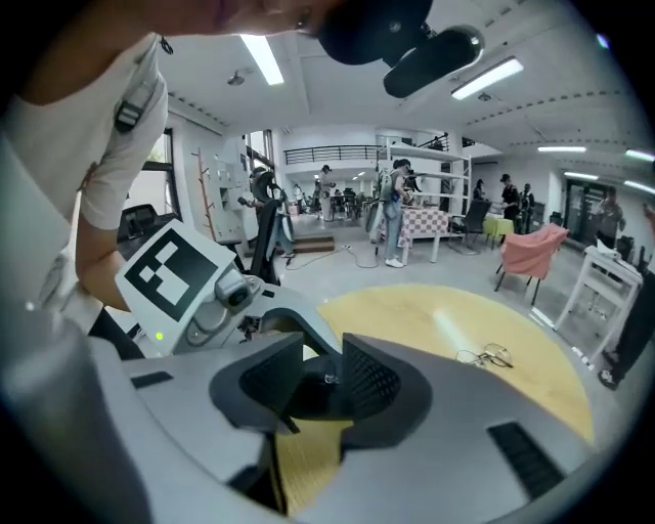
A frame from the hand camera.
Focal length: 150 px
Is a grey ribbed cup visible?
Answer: No.
